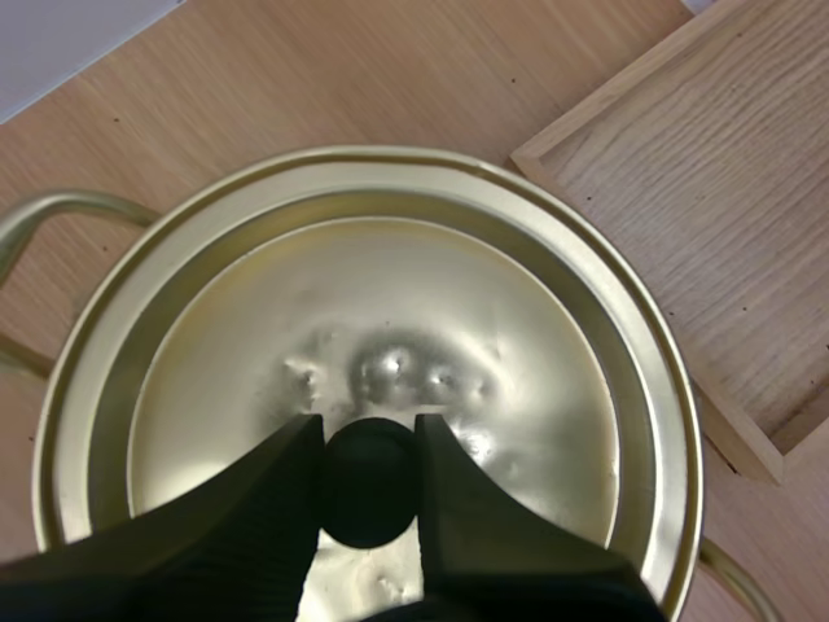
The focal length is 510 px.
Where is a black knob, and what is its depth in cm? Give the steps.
Pixel: (369, 498)
Endpoints: (369, 419), (369, 548)
Apparent size = 548 - 419 = 129 px
True size ≈ 2.8 cm
Depth = focal length · true size / apparent size = 510 · 2.8 / 129 = 11.1 cm
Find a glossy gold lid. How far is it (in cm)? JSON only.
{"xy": [390, 312], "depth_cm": 13.9}
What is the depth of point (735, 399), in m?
0.203
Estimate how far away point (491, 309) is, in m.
0.141
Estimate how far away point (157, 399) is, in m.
0.136
